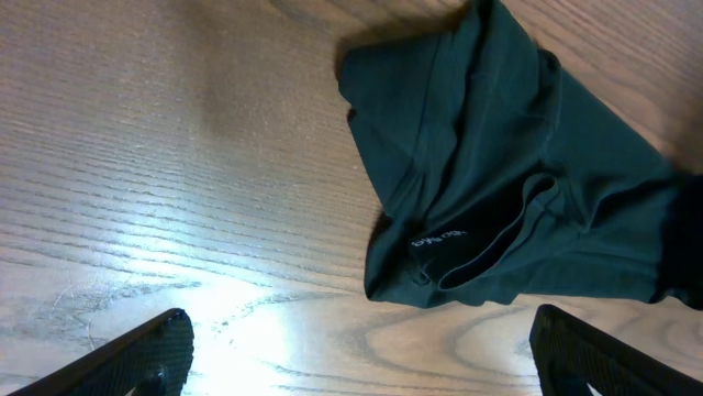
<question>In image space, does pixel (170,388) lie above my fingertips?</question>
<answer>no</answer>
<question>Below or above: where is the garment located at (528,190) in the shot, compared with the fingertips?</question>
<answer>above</answer>
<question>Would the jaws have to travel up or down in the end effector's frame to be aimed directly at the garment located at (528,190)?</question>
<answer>down</answer>
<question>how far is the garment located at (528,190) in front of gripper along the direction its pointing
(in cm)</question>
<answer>around 20.6 cm</answer>
